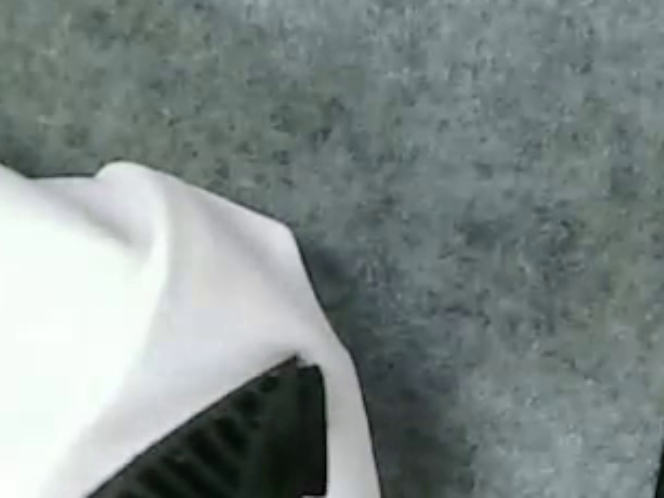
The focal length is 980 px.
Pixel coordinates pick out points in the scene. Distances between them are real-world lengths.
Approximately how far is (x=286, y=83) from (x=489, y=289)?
4.3cm

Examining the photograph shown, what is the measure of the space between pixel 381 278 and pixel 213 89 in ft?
0.123

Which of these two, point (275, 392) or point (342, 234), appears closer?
point (275, 392)

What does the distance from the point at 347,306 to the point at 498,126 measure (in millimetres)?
35

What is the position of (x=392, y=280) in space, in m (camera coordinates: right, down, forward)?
(0.009, 0.005, 0.149)

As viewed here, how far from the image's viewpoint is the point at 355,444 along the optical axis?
0.456 ft

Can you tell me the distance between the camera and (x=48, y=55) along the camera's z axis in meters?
0.145

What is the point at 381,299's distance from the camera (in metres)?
0.149

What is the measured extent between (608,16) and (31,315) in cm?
9.1

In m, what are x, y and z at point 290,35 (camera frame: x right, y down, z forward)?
(-0.006, -0.031, 0.143)

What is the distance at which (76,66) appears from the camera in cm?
14.5

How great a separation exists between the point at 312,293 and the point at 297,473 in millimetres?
31

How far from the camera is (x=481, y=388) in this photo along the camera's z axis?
0.151 meters

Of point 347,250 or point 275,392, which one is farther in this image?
point 347,250

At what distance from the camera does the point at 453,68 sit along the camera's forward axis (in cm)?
14.2

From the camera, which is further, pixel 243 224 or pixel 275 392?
pixel 243 224

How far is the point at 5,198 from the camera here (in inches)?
5.19

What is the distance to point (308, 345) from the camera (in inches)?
5.32

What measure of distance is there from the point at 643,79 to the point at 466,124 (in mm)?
27

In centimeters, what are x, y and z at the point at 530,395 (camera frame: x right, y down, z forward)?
(3.1, 2.3, 15.1)

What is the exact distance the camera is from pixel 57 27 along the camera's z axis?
0.472 feet
